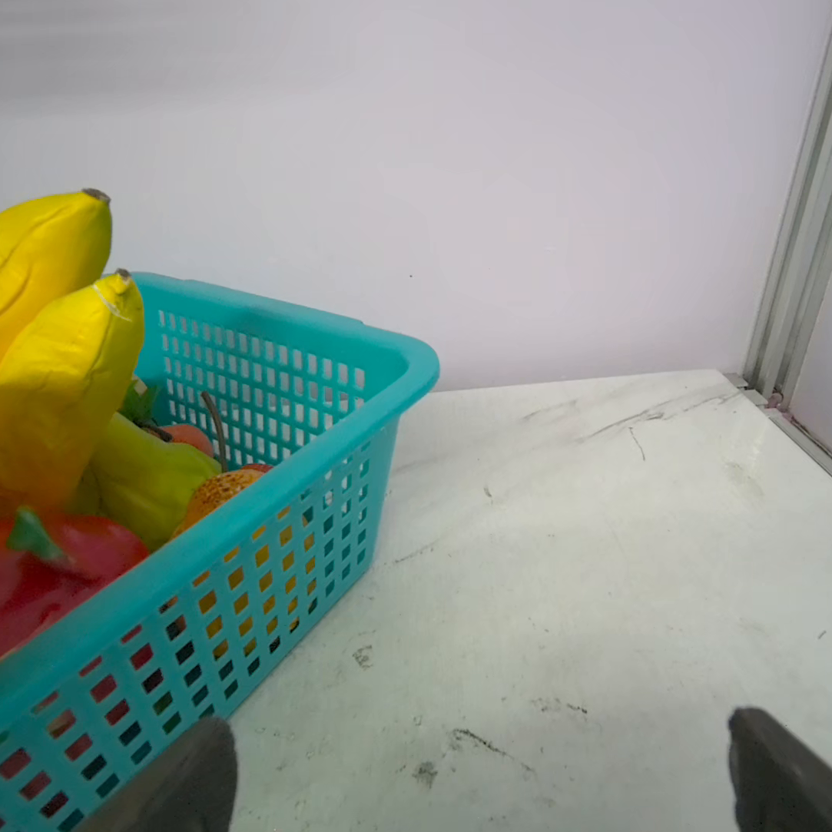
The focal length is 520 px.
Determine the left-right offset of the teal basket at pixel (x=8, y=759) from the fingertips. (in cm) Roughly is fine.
Left 11 cm.

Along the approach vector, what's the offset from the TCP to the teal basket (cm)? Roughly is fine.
Approximately 2 cm.

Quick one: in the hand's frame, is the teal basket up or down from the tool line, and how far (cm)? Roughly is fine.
Down 3 cm.

